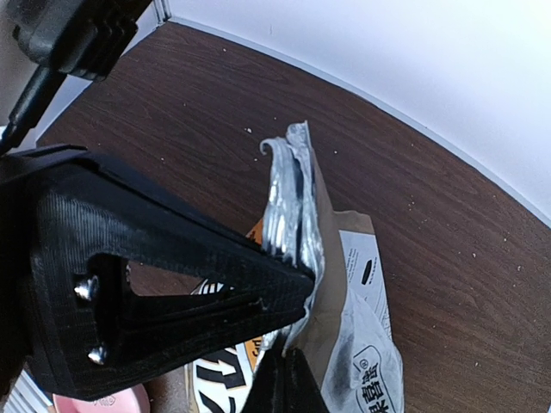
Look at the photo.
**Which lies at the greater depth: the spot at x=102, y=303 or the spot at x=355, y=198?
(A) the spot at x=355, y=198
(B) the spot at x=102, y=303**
A

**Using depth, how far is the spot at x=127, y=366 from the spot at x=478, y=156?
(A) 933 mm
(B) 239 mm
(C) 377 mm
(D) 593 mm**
D

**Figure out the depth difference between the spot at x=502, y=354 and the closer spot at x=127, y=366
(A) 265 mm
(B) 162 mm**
A

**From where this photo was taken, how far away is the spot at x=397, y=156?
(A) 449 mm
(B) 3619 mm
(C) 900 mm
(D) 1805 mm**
A

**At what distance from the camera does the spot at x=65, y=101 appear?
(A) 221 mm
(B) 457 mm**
B

